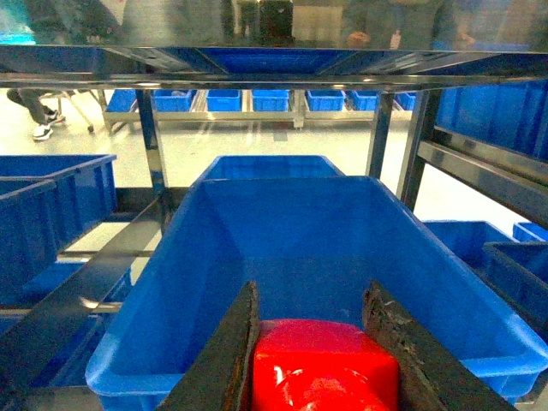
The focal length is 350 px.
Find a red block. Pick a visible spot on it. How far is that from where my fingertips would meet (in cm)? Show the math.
Where the fingertips would meet: pixel (309, 291), depth ≈ 10.1 cm
Red block: pixel (325, 364), depth ≈ 7.1 cm
Ahead = object depth − fingertip depth = 7.1 − 10.1 = -3.0 cm
Right of the fingertips ≈ 0.1 cm
Down from the fingertips ≈ 0.8 cm
Distance = √(ahead² + right² + down²) = √((-3.0)² + 0.1² + 0.8²) = 3.1 cm
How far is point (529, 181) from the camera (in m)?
0.62
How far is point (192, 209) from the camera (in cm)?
52.9
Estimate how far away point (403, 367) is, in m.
0.07
